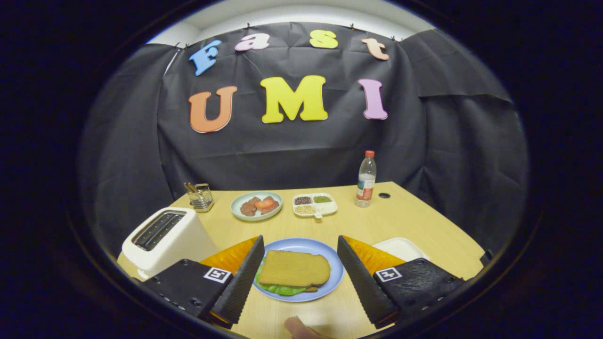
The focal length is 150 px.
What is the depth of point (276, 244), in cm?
32.7
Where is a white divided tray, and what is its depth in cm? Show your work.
Location: (323, 208)
Edges: (292, 207), (336, 204)
Span in pixels = √((336 − 292)² + (207 − 204)²) = 44 px
Actual span ≈ 16.0 cm
Distance from the camera = focal length × actual span ÷ span in pixels = 150 × 16.0 ÷ 44 = 54.5 cm
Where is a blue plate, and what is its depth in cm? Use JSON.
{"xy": [304, 245], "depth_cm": 32.8}
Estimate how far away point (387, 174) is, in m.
0.885
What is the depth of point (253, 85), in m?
0.674
